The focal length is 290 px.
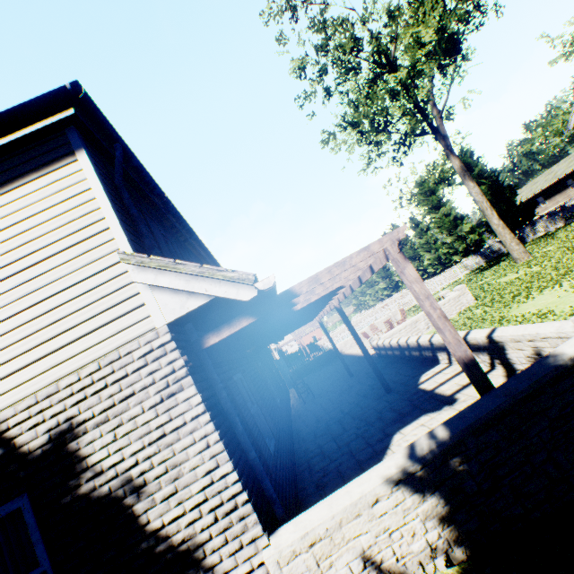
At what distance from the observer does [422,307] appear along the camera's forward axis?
12.9 ft

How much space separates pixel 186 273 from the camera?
3508 mm

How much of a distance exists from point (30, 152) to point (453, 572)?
7.25 metres

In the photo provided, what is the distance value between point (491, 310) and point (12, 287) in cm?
1337

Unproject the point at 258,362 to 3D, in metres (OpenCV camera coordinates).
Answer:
(-1.06, 2.85, 10.79)

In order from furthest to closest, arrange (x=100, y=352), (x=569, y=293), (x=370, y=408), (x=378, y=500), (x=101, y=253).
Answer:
1. (x=569, y=293)
2. (x=370, y=408)
3. (x=101, y=253)
4. (x=100, y=352)
5. (x=378, y=500)

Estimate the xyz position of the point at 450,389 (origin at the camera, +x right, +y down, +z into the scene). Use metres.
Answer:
(3.56, 2.23, 6.23)

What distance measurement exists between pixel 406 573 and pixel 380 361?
10.0 meters

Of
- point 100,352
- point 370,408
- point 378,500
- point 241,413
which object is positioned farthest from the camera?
point 370,408

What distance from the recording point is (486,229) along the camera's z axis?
32.0 meters

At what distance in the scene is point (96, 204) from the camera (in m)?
3.88

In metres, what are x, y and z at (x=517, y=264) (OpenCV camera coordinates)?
(13.98, -1.38, 17.38)

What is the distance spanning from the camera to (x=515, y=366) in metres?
5.42

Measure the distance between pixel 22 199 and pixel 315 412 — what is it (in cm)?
999

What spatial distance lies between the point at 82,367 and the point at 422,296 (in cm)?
437

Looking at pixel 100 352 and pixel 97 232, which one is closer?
pixel 100 352

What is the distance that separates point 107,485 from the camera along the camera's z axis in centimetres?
317

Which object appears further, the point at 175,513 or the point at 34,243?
the point at 34,243

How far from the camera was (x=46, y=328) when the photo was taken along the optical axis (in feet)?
11.6

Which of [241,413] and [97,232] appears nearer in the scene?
[97,232]

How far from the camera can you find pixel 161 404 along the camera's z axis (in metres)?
3.35

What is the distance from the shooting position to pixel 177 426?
330cm

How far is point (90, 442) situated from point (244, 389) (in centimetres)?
334
